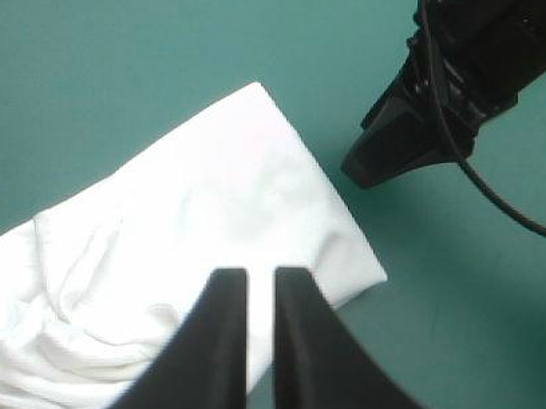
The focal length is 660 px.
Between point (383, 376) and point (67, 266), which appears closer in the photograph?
point (383, 376)

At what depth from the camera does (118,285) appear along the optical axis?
0.41 metres

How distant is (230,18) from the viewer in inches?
19.50

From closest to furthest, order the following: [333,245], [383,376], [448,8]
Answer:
[383,376], [448,8], [333,245]

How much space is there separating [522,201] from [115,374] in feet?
0.98

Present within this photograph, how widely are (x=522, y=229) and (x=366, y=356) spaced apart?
0.42 meters

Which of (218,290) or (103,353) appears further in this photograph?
(103,353)

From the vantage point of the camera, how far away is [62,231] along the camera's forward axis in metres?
0.41

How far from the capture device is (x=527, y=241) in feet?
1.54

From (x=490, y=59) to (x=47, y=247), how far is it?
0.907 feet

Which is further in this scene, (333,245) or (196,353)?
(333,245)

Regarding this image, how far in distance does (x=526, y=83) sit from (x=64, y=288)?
11.10 inches

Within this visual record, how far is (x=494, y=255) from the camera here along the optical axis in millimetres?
463

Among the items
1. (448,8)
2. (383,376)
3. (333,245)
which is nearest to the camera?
(383,376)

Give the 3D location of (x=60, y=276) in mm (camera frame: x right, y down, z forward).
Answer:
(-127, 43, 402)

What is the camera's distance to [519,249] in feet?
1.53

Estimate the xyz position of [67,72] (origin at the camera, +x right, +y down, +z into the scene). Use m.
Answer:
(-0.144, -0.093, 0.457)

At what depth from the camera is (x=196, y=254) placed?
421 mm

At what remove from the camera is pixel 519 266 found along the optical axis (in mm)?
463

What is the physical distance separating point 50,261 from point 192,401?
0.35 m

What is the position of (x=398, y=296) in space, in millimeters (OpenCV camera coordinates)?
(81, 59, 441)

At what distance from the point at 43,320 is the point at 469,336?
26.3cm

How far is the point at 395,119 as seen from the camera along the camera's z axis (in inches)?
14.11
